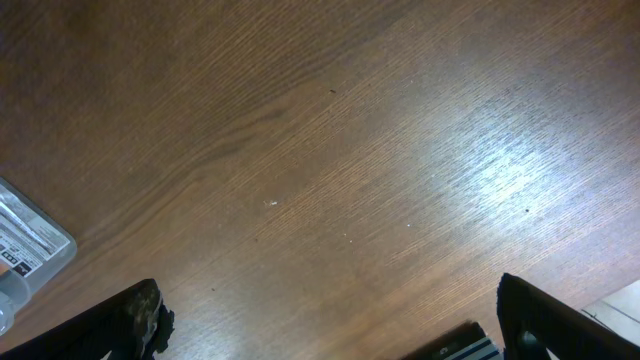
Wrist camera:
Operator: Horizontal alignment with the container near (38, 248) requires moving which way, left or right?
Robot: Pretty sure it's left.
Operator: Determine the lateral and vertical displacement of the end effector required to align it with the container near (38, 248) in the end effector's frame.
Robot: Move 243 mm left and 100 mm down.
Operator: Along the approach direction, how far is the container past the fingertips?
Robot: Approx. 155 mm.
